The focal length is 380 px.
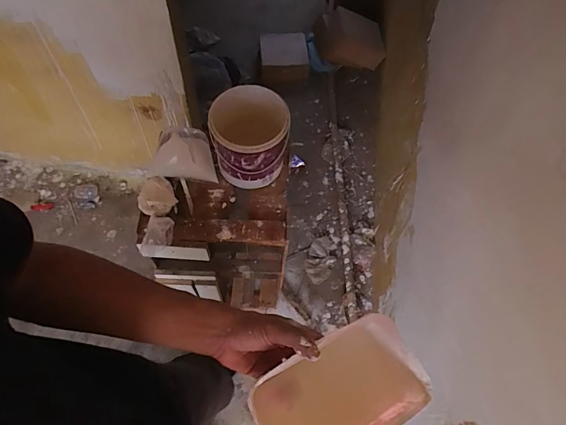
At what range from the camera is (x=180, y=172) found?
995 millimetres

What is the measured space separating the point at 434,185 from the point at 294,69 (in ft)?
3.87

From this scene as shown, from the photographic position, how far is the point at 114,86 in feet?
4.03

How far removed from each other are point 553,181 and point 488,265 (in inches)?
7.78

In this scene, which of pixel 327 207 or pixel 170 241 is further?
pixel 327 207

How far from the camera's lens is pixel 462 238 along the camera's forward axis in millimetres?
780

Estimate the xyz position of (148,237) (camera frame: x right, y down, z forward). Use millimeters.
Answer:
(-312, 58, 868)

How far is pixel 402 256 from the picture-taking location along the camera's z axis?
1143 millimetres

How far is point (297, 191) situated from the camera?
5.536ft

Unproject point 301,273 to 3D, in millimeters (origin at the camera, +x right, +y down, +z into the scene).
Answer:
(68, 238, 1494)

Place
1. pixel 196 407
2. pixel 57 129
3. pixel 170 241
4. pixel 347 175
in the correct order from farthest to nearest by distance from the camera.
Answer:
1. pixel 347 175
2. pixel 57 129
3. pixel 170 241
4. pixel 196 407

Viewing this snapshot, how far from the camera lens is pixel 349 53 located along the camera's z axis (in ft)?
6.24

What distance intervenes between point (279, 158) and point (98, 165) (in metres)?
1.00

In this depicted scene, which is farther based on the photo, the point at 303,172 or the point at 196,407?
the point at 303,172

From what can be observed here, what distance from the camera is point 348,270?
1.47 metres

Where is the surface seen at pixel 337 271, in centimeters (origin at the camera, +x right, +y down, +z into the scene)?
(20.5, 22.6, 147.7)

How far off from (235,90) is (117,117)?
2.148ft

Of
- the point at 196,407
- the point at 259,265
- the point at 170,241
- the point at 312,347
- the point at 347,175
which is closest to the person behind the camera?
the point at 312,347

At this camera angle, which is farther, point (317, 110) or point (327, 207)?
point (317, 110)

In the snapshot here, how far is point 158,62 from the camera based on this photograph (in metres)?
1.15

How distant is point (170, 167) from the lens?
98.8 centimetres

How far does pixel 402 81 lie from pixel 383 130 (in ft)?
0.70

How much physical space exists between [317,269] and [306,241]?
0.13m
